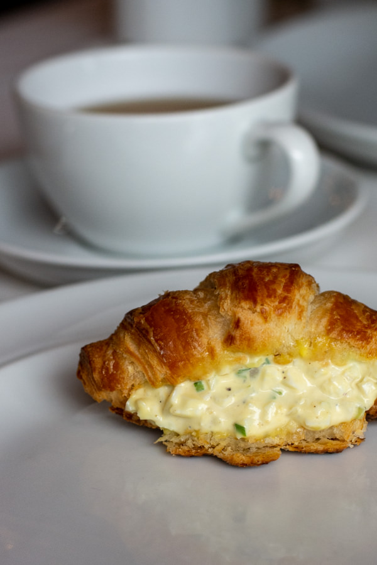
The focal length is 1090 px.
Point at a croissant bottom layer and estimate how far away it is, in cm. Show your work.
Position in the image: (269, 444)
Opposite edges: (167, 450), (363, 437)
Apparent size = √((363 - 167)² + (450 - 437)²) = 196 px
True size ≈ 5.8 cm
Distance = focal length · true size / apparent size = 1090 · 5.8 / 196 = 32.3 cm
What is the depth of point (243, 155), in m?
0.417
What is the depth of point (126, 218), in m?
0.416
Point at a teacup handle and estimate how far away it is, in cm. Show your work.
Position in the image: (296, 171)
Opposite edges: (239, 234), (300, 127)
Apparent size = √((300 - 239)² + (234 - 127)²) = 123 px
True size ≈ 4.7 cm
Distance = focal length · true size / apparent size = 1090 · 4.7 / 123 = 41.7 cm
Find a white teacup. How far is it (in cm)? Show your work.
Position in the image: (167, 146)
Opposite edges: (26, 136), (318, 154)
Apparent size = √((318 - 26)² + (154 - 136)²) = 293 px
True size ≈ 11.2 cm
Distance = focal length · true size / apparent size = 1090 · 11.2 / 293 = 41.7 cm
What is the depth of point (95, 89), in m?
0.471
